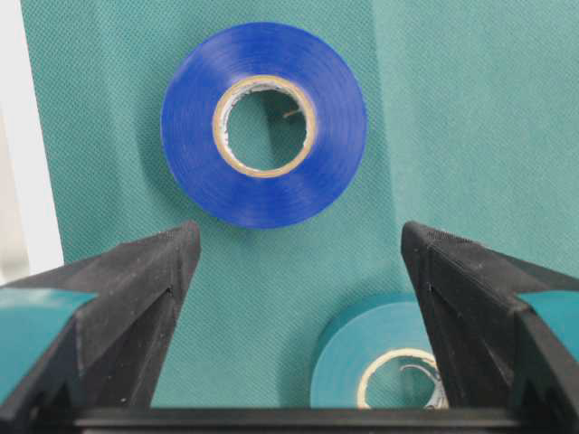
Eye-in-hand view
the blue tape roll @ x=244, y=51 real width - 7.4 centimetres.
